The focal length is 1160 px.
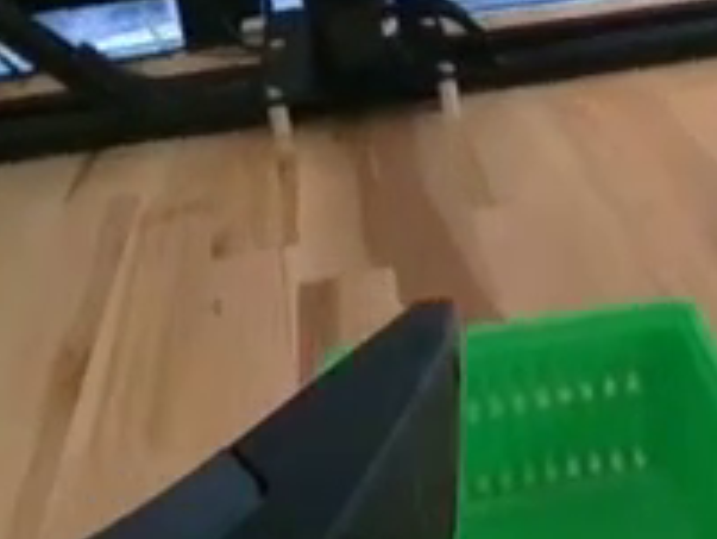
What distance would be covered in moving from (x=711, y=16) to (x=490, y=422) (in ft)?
1.757

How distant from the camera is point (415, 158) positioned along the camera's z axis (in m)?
0.659

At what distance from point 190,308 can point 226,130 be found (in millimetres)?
231

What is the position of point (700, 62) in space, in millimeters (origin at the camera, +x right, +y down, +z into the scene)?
(225, -135, 734)

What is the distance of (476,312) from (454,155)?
176 mm

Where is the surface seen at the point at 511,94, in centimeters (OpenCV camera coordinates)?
(9.8, -11.1, 72.8)

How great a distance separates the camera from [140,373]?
499 millimetres

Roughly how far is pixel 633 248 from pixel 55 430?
0.254 m

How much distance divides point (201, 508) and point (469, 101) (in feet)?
2.220

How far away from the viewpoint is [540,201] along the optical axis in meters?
0.587

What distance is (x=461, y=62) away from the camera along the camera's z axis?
75.5 cm

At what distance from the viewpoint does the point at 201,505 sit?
70mm

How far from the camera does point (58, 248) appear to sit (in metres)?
0.619

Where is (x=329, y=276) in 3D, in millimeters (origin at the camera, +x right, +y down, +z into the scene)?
(-11, 2, 546)

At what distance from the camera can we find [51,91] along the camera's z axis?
79.3 cm

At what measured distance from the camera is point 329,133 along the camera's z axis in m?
0.712

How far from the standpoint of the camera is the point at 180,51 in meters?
0.895
